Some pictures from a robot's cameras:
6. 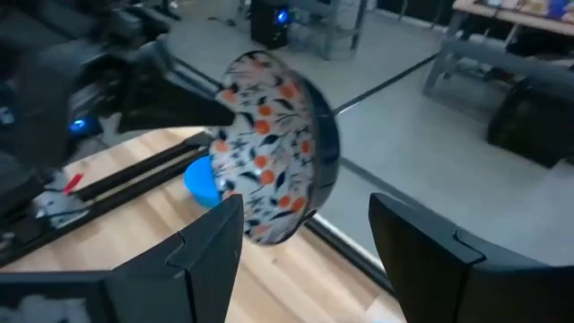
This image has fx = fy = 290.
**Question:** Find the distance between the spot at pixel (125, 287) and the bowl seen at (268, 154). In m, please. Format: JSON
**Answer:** {"result_m": 0.199}

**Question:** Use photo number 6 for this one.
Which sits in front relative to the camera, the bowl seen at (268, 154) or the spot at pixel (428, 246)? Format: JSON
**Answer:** {"result": "spot at pixel (428, 246)"}

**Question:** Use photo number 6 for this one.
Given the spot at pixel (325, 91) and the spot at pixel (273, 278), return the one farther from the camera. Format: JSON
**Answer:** {"result": "spot at pixel (325, 91)"}

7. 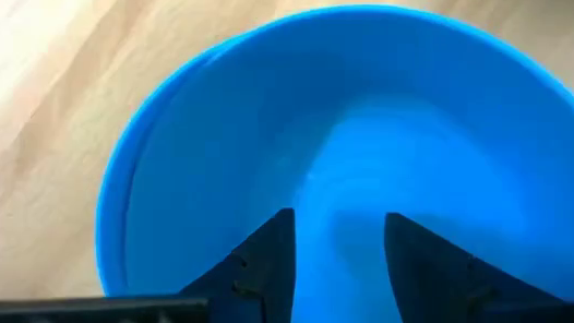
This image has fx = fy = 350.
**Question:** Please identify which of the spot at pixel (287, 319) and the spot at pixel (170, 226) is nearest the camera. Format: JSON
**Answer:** {"result": "spot at pixel (287, 319)"}

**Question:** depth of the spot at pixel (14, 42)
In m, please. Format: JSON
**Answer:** {"result_m": 0.137}

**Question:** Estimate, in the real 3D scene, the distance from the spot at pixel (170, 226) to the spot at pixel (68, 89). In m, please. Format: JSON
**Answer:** {"result_m": 0.071}

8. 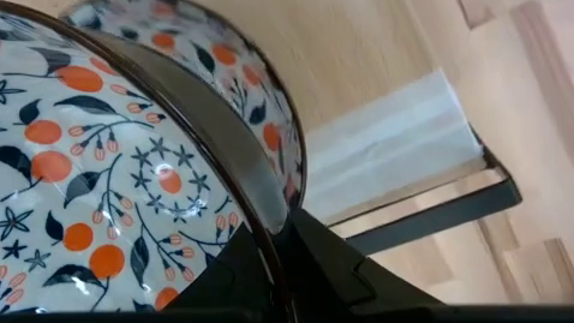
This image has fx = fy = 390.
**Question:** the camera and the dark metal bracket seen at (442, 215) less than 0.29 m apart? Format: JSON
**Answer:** {"result": true}

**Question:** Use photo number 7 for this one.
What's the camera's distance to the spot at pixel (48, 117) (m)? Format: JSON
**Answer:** {"result_m": 0.142}

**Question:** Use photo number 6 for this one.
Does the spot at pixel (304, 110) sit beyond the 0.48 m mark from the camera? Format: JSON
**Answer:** {"result": false}

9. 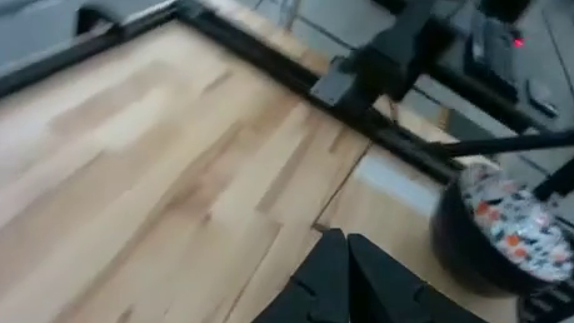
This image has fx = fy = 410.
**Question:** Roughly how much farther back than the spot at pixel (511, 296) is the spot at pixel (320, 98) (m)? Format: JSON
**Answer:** {"result_m": 0.414}

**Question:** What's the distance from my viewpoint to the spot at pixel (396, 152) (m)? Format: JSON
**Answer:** {"result_m": 0.727}

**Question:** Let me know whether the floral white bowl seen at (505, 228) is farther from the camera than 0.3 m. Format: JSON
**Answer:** {"result": true}

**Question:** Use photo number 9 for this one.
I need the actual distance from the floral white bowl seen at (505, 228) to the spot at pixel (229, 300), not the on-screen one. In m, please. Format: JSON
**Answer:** {"result_m": 0.299}

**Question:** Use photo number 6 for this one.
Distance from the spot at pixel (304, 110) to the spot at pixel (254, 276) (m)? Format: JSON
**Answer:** {"result_m": 0.363}

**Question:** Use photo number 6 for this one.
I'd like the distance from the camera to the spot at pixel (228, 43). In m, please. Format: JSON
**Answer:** {"result_m": 3.755}

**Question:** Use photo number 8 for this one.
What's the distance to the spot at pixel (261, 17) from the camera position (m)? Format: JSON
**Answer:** {"result_m": 0.175}

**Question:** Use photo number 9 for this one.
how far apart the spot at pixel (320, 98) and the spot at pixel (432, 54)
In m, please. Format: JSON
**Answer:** {"result_m": 0.407}

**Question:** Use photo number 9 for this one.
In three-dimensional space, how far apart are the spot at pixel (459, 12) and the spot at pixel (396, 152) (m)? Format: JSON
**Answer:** {"result_m": 0.499}

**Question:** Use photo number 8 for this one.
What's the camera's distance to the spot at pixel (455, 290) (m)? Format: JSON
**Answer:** {"result_m": 0.366}

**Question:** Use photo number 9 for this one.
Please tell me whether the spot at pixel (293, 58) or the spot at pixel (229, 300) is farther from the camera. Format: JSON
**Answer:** {"result": "spot at pixel (293, 58)"}

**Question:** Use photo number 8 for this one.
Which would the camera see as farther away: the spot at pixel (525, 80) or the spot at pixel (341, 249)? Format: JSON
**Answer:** {"result": "spot at pixel (525, 80)"}

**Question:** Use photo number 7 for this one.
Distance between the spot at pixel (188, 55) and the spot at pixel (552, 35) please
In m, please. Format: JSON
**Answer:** {"result_m": 0.164}

